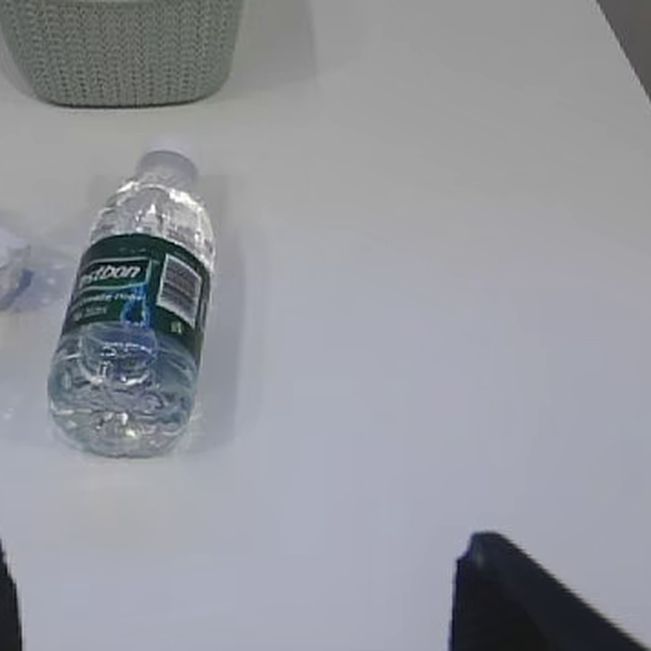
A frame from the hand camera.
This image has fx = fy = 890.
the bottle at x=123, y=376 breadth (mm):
58
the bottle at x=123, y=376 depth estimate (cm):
35.8
